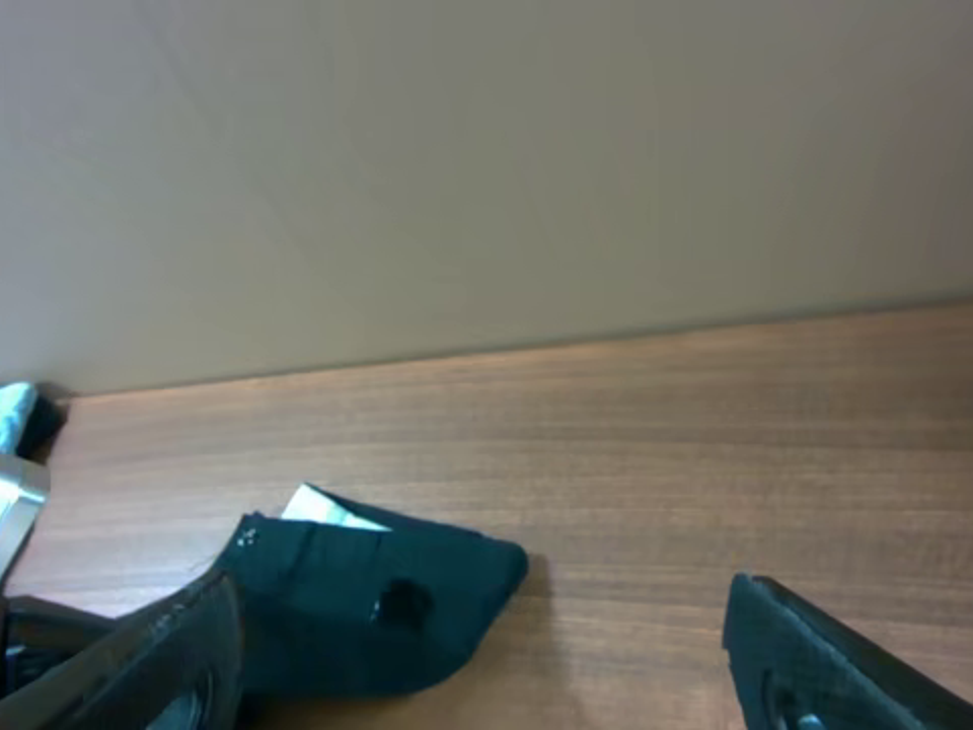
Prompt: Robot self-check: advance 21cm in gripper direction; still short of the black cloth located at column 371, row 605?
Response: yes

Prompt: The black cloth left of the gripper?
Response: yes

